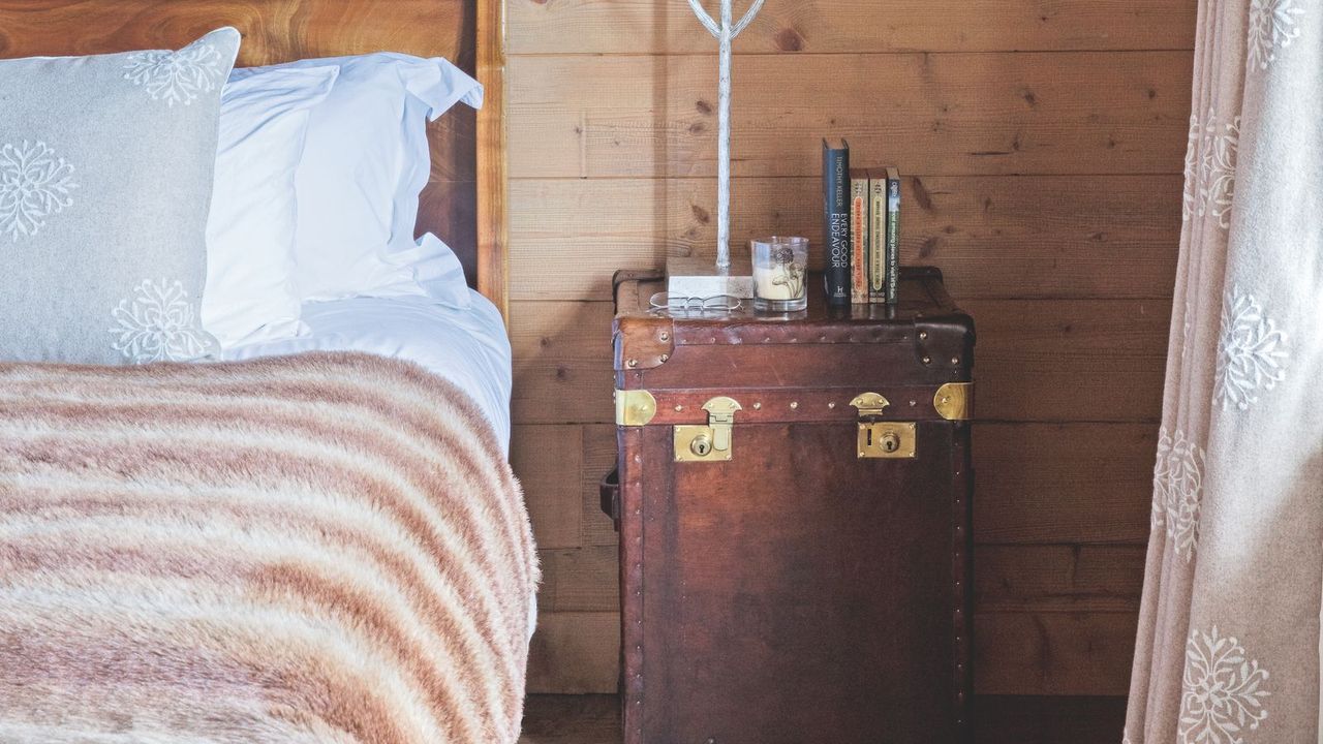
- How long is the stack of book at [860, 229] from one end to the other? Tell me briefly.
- around 0.25 metres
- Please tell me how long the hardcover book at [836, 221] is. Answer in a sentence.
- It comes to about 0.25 metres.
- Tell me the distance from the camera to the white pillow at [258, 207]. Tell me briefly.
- About 2.61 metres.
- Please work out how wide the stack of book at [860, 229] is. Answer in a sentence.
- It's about 0.11 metres across.
